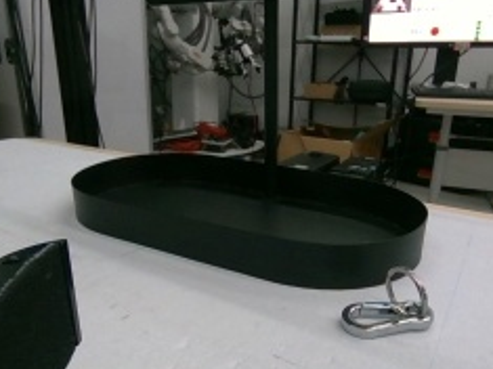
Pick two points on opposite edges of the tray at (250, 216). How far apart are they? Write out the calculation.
Actual span ≈ 25.6 cm
Edge pixels: (74, 192), (420, 246)
Apparent span = √((420 − 74)² + (246 − 192)²) = 350 px
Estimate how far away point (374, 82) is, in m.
2.879
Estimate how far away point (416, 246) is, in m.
0.291
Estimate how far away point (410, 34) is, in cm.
157.5
